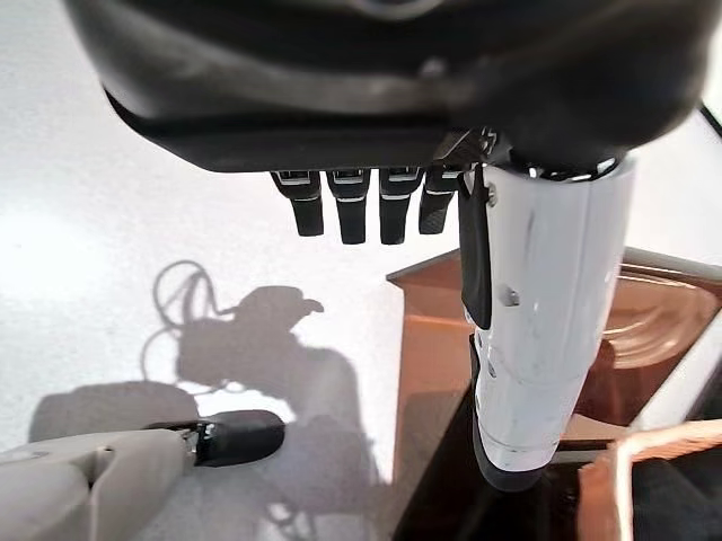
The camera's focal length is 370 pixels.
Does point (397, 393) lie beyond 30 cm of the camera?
yes
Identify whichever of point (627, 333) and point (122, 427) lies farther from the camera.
point (627, 333)
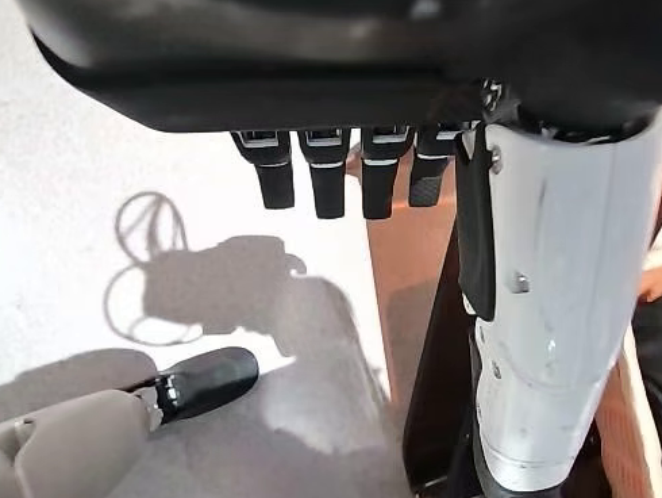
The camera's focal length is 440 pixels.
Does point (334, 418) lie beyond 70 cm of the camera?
no
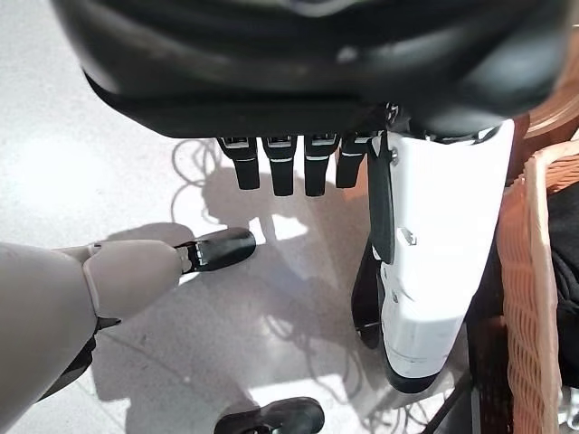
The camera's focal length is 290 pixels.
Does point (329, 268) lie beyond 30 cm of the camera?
yes
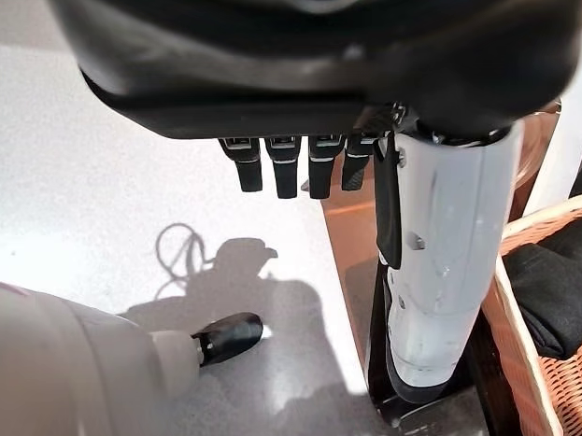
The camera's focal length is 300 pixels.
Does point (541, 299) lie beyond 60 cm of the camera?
no
